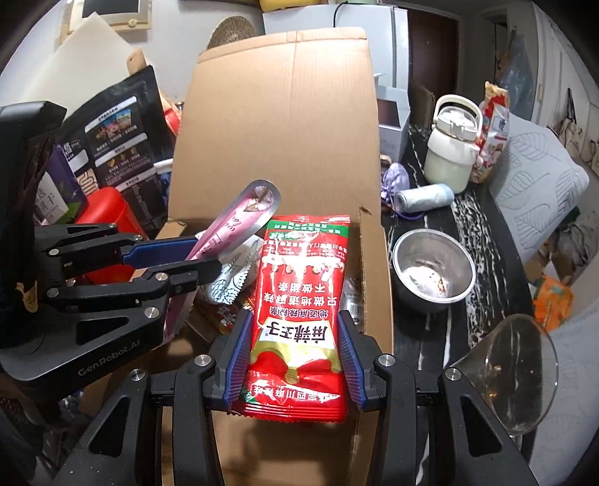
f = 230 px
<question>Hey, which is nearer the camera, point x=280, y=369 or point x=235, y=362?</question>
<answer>point x=235, y=362</answer>
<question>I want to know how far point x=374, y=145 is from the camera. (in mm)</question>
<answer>189 mm</answer>
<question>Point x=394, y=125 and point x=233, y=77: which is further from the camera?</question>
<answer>point x=394, y=125</answer>
